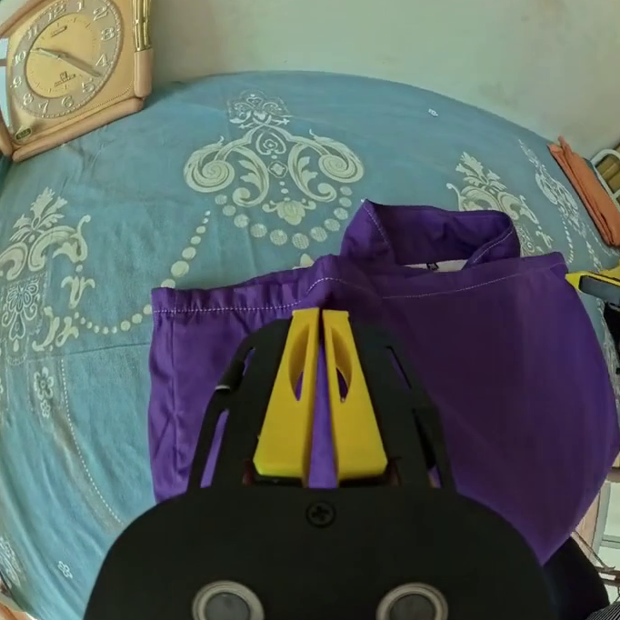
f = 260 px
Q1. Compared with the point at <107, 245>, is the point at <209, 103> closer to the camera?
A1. no

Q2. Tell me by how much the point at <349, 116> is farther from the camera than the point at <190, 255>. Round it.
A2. about 14 centimeters

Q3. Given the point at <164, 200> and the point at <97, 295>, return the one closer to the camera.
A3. the point at <97, 295>

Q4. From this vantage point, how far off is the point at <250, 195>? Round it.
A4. about 36 centimeters

